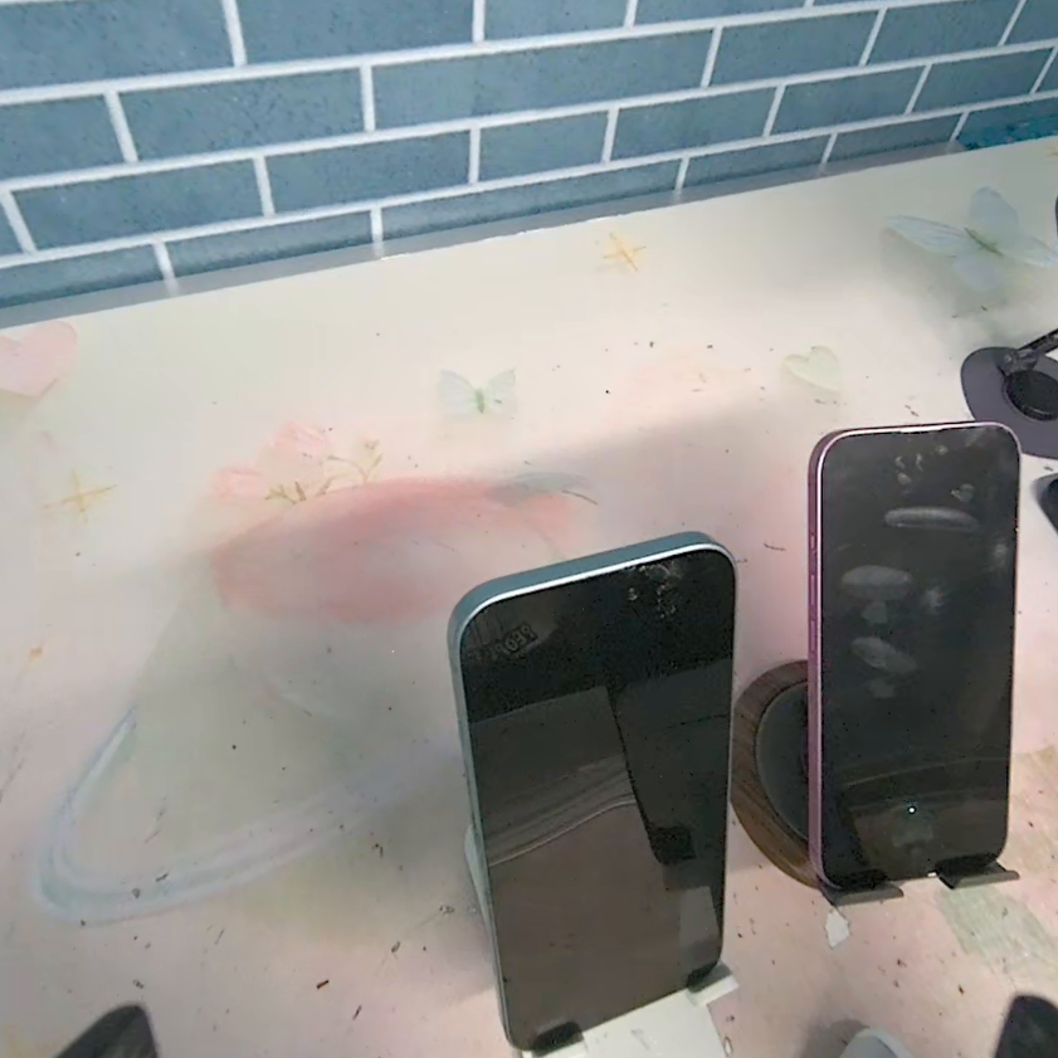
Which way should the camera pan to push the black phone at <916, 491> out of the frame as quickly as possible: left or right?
left
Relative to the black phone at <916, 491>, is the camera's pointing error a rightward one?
no
